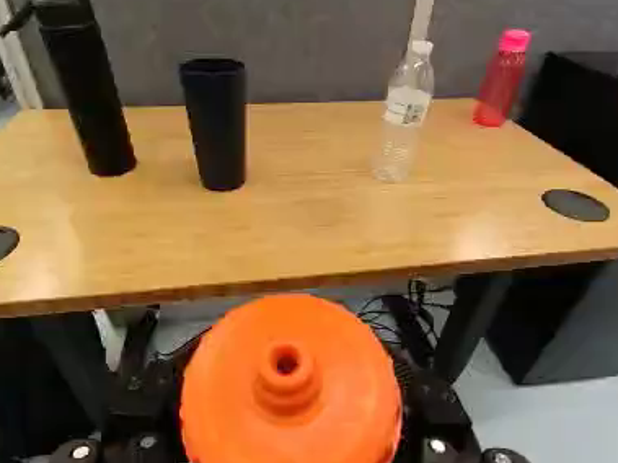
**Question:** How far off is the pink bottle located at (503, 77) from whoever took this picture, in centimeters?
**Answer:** 76.3 cm

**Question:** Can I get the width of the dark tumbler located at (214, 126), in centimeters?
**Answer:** 7.6 cm

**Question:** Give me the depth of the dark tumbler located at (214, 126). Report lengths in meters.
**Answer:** 0.526 m

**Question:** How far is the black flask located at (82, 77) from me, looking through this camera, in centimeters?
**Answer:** 52.3 cm

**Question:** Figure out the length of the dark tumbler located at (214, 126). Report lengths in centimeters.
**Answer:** 18.4 cm

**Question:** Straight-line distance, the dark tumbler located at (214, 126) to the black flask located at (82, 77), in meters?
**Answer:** 0.191 m

